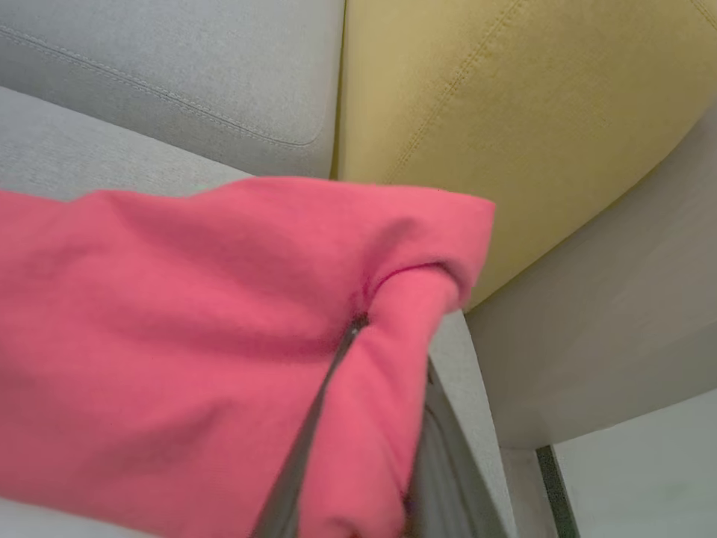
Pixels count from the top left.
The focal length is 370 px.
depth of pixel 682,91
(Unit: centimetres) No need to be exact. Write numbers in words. Thirty-five centimetres.
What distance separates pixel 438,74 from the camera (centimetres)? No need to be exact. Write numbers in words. Thirty-eight centimetres.
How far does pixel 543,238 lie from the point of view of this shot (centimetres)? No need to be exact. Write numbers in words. Fifty centimetres.
